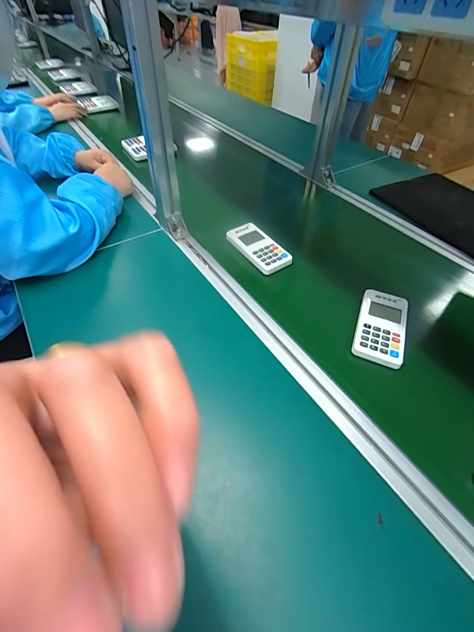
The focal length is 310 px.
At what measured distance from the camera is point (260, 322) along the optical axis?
52.1cm

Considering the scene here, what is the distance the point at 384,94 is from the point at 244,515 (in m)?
2.328

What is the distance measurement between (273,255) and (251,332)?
0.191m

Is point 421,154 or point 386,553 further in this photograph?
point 421,154

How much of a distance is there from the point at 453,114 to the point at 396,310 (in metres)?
1.784

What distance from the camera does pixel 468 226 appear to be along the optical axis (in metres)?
0.778

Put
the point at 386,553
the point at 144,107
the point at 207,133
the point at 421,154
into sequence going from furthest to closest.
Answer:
the point at 421,154
the point at 207,133
the point at 144,107
the point at 386,553

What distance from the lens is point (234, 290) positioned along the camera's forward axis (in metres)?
0.561

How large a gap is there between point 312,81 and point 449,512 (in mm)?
1967

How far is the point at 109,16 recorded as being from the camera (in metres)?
1.432

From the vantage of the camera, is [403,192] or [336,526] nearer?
[336,526]

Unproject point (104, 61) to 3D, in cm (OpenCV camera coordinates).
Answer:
(-90.7, -174.6, 203.8)

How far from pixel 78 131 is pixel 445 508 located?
143.4 cm

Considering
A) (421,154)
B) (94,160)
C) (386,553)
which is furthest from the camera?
(421,154)

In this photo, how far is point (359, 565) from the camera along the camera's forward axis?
1.054ft

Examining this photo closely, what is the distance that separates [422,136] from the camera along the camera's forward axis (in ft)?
5.876

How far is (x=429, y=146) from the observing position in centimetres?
179.1

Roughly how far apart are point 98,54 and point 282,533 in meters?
2.885

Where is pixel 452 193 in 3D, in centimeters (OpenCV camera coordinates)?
(60.7, -35.0, 87.4)

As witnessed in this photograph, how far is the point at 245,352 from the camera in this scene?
47.8cm

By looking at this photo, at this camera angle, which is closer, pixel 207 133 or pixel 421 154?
pixel 207 133

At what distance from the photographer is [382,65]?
1353 mm

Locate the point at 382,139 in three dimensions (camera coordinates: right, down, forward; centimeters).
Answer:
(92.8, -113.8, 196.4)
